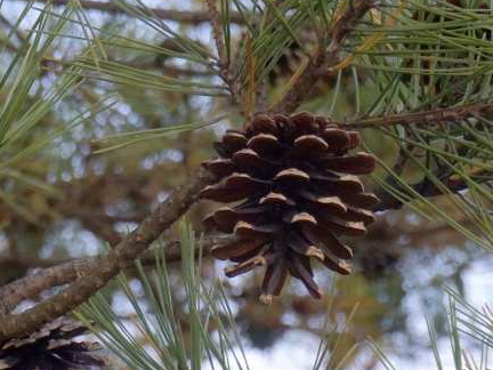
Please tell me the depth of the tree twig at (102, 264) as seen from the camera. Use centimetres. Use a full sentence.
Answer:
The tree twig at (102, 264) appears at a camera distance of 34.5 cm.
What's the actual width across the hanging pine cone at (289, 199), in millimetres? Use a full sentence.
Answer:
The hanging pine cone at (289, 199) has a width of 48 mm.
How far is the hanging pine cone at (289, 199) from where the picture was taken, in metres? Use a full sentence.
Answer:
The hanging pine cone at (289, 199) has a depth from the camera of 0.342 m.
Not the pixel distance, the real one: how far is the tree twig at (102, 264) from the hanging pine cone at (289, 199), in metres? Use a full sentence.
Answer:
The Euclidean distance from the tree twig at (102, 264) to the hanging pine cone at (289, 199) measures 0.055 m.
